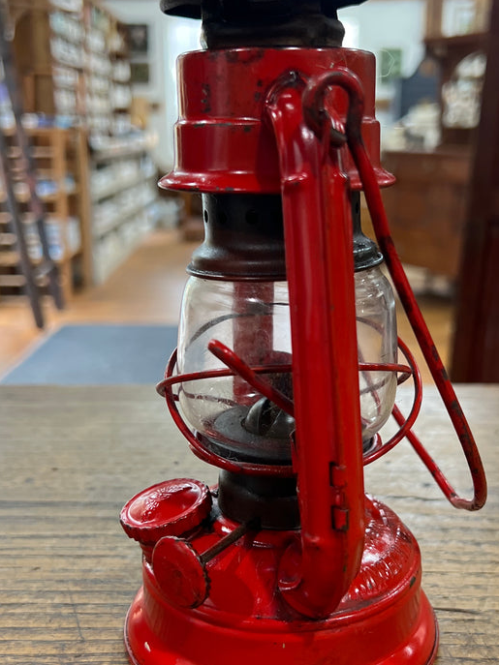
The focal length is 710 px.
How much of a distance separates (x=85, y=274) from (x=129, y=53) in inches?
146

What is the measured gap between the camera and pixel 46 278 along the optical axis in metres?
3.75

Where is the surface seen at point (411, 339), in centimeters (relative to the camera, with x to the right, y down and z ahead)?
(69, 3, 297)

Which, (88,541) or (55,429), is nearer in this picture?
(88,541)

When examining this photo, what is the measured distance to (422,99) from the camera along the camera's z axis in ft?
15.6

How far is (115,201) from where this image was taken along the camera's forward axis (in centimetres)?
523

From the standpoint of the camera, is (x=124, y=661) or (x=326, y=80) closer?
(x=326, y=80)

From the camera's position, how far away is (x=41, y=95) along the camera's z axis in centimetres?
422

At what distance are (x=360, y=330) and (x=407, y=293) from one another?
107 millimetres

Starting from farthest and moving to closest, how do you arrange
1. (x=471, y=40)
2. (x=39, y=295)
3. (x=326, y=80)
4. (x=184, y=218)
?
(x=184, y=218)
(x=39, y=295)
(x=471, y=40)
(x=326, y=80)

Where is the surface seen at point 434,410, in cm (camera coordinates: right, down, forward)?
(23, 10, 86)

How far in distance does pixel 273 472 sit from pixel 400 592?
11 centimetres

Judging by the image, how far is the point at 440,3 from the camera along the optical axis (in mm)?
6246

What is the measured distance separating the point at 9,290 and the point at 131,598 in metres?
3.58

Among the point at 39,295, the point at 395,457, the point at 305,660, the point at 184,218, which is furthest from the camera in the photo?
the point at 184,218

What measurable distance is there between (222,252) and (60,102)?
4.31m

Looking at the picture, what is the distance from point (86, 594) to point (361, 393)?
10.0 inches

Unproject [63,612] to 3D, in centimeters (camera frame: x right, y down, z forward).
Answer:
(-13, 20, 51)

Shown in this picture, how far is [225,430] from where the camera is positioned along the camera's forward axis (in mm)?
483

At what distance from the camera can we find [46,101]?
4.24 m

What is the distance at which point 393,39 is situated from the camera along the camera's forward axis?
6885mm

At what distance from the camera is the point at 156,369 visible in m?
2.75

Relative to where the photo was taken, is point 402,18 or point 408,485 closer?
point 408,485
